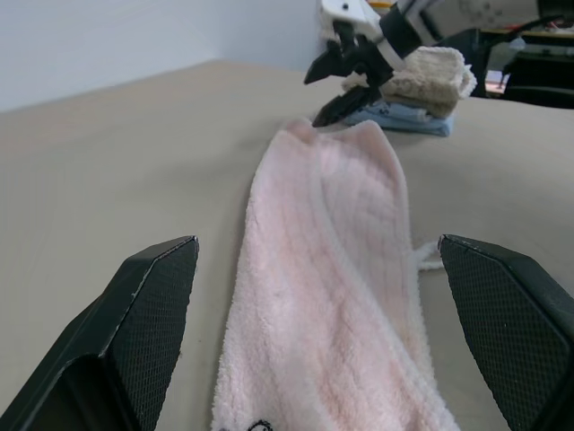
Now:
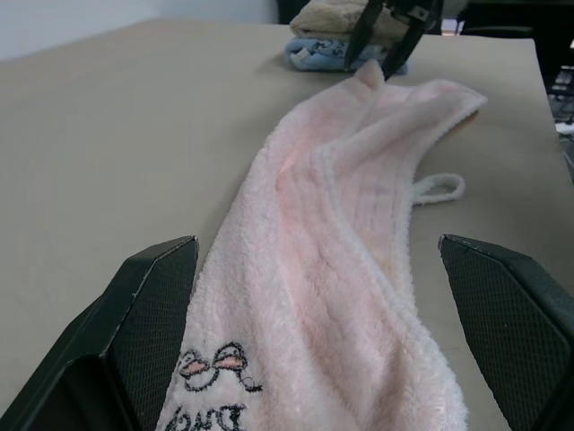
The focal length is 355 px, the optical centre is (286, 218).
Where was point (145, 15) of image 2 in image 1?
[207, 55]
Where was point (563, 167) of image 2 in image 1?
out of view
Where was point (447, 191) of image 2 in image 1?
hidden
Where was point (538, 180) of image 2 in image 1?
[567, 263]
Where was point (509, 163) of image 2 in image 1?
[540, 242]
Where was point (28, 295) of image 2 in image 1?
hidden
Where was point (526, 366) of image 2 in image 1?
on the gripper
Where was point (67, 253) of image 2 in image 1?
hidden
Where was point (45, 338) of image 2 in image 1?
hidden
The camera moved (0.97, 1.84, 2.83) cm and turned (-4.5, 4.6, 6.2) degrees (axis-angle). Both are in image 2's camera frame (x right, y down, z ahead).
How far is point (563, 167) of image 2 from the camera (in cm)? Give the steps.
In image 1: out of view, so can't triangulate
Estimated depth ≈ 27.1 cm
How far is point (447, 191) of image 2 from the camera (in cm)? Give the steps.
In image 1: hidden, so can't triangulate
Estimated depth ≈ 24.6 cm
